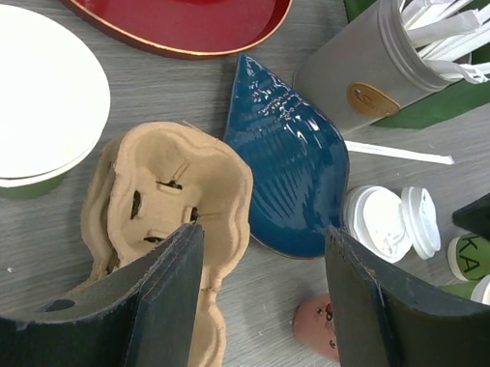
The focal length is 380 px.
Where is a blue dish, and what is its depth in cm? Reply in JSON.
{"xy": [295, 153], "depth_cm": 39.6}
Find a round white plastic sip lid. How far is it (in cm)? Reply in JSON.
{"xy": [35, 92], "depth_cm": 18.1}
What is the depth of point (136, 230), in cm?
27.0
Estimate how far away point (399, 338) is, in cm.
6.8
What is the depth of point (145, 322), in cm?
8.0
